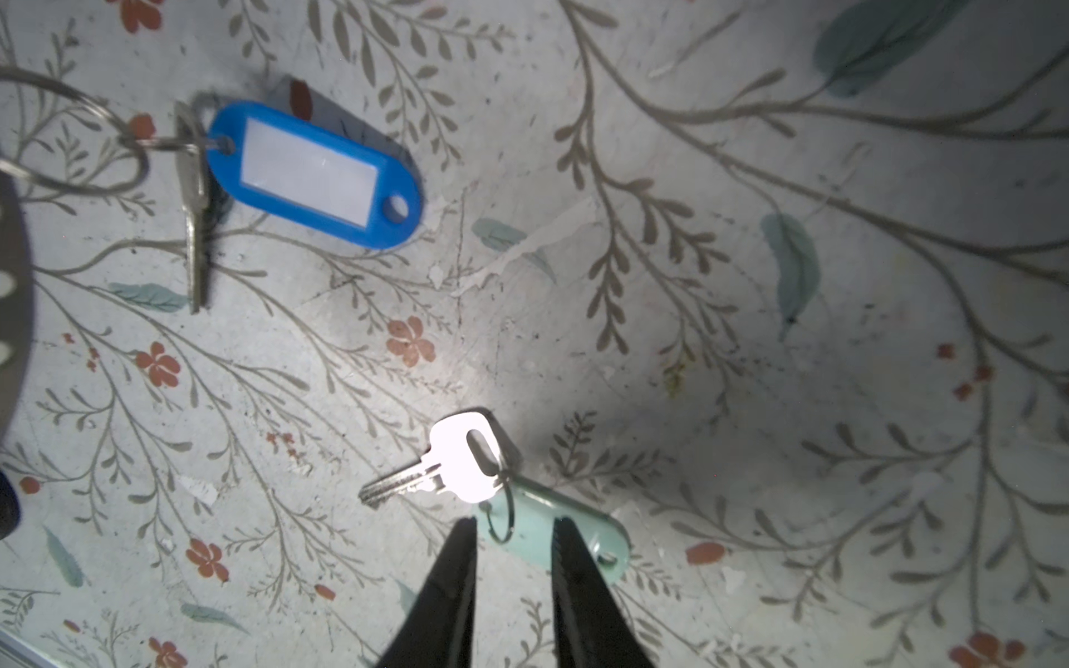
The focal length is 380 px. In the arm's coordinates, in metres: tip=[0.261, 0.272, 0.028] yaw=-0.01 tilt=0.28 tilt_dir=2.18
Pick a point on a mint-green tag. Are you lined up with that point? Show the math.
Mint-green tag: at (537, 520)
Where the gripper would land: (521, 488)
Gap right in the picture: about 0.005 m
Gap up in the picture: about -0.010 m
Picture right, in the arm's axes = (cos(yaw), sin(yaw)) = (cos(-0.01), sin(-0.01)) = (1.000, -0.010)
Picture up, in the arm's axes = (-sin(yaw), cos(yaw)) = (0.010, 1.000)
Move = gap right * picture right + gap up * picture up = 0.005 * (1.000, -0.010) + (-0.010) * (0.010, 1.000) = (0.005, -0.010) m
Goal = tip + move = (0.261, 0.272) + (0.005, -0.010) = (0.266, 0.262) m
Distance to move = sqrt(0.005^2 + (-0.010)^2) = 0.011 m
Lined up (within 0.02 m)? 0.011 < 0.02, so yes
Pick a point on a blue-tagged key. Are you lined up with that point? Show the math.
Blue-tagged key: at (315, 173)
Where the gripper would land: (521, 488)
Gap right in the picture: about -0.050 m
Gap up in the picture: about 0.083 m
Picture right, in the arm's axes = (cos(yaw), sin(yaw)) = (cos(-0.01), sin(-0.01)) = (1.000, -0.010)
Picture up, in the arm's axes = (-sin(yaw), cos(yaw)) = (0.010, 1.000)
Move = gap right * picture right + gap up * picture up = -0.050 * (1.000, -0.010) + 0.083 * (0.010, 1.000) = (-0.049, 0.084) m
Goal = tip + move = (0.261, 0.272) + (-0.049, 0.084) = (0.212, 0.356) m
Distance to move = sqrt((-0.049)^2 + 0.084^2) = 0.097 m
Lined up (within 0.02 m)? 0.097 >= 0.02, so no
